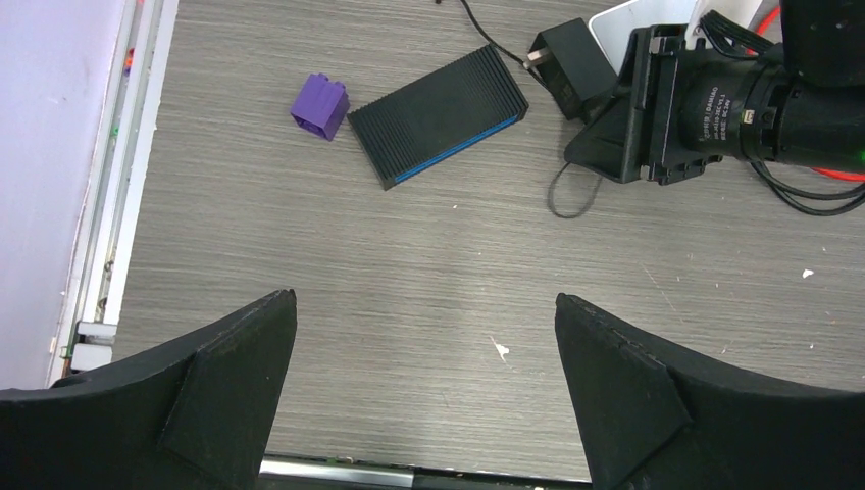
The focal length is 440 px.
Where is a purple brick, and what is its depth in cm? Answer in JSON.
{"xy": [319, 107], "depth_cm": 35.5}
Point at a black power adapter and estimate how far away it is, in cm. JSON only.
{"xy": [566, 50], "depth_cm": 36.5}
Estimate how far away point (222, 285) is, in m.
0.368
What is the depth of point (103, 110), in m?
0.413
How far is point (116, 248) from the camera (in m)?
0.384
